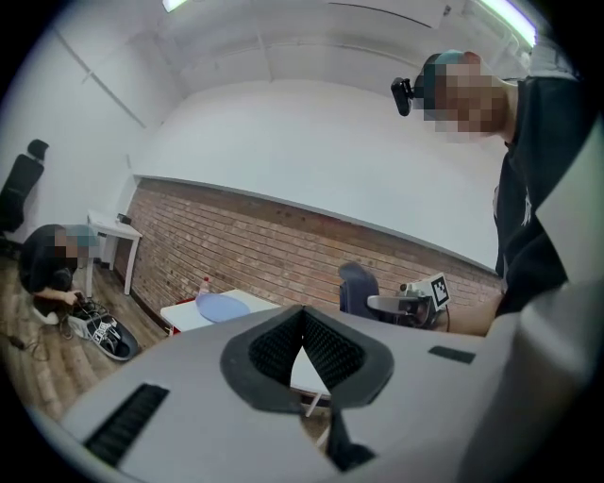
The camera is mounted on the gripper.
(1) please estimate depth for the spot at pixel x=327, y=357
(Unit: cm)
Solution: 7.5
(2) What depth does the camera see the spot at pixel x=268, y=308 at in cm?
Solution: 81.1
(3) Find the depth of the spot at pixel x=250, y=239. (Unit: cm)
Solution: 100.3
